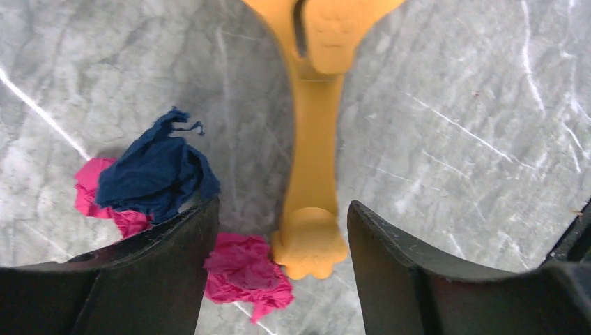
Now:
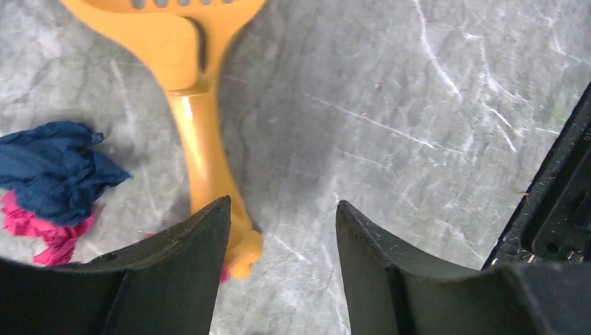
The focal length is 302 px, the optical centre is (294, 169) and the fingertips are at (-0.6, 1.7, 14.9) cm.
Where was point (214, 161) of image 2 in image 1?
[324, 154]
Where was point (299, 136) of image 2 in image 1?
[393, 135]
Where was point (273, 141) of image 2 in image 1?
[368, 138]
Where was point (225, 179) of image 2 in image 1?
[329, 173]
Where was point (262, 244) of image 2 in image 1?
[345, 244]
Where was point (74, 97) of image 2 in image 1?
[169, 64]
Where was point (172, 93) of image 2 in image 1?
[299, 76]
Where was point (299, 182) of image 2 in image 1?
[384, 183]
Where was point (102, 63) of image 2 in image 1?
[206, 30]
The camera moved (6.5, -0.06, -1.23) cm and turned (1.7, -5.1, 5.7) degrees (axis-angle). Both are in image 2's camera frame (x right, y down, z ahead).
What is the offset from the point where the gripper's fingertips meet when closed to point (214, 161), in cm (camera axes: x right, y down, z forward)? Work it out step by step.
Match in image 1: (324, 154)
Lens distortion: small
Without the rotation = (324, 154) rotated by (-1.7, 5.1, -5.7) degrees = (350, 159)
Disparity in x = 350 − 214 = 136 px
Pixels from centre = 350 − 294 = 56 px
Depth = (focal length × move right − pixels from centre × move ahead) ÷ disparity = (302 × 6.5 − 56 × (-1.23)) ÷ 136 = (1963 − (-68.88)) ÷ 136 = 2031.88 ÷ 136 = 14.9 cm
Right of the camera = (x − centre x) × depth ÷ focal length = (214 − 294) × 14.9 ÷ 302 = -3.9 cm
Down from the camera = (y − centre y) × depth ÷ focal length = (161 − 169) × 14.9 ÷ 302 = -0.4 cm
From the fingertips = (right, down, depth) − fingertips = (-3.9, -0.4, 14.9) − (-0.6, 1.7, 14.9) = (-3.3, -2.1, 0.0) cm
Would the fingertips close on that exact spot? no
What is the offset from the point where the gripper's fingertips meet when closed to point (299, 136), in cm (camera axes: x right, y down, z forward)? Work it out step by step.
Match in image 1: (393, 135)
Lens distortion: small
Without the rotation = (393, 135) rotated by (-1.7, 5.1, -5.7) degrees = (420, 132)
Disparity in x = 420 − 299 = 121 px
Pixels from centre = 420 − 294 = 126 px
Depth = (focal length × move right − pixels from centre × move ahead) ÷ disparity = (302 × 6.5 − 126 × (-1.23)) ÷ 121 = (1963 − (-154.98)) ÷ 121 = 2117.98 ÷ 121 = 17.5 cm
Right of the camera = (x − centre x) × depth ÷ focal length = (299 − 294) × 17.5 ÷ 302 = 0.3 cm
Down from the camera = (y − centre y) × depth ÷ focal length = (136 − 169) × 17.5 ÷ 302 = -1.9 cm
From the fingertips = (right, down, depth) − fingertips = (0.3, -1.9, 17.5) − (-0.6, 1.7, 14.9) = (0.9, -3.6, 2.6) cm
Would the fingertips close on that exact spot? no
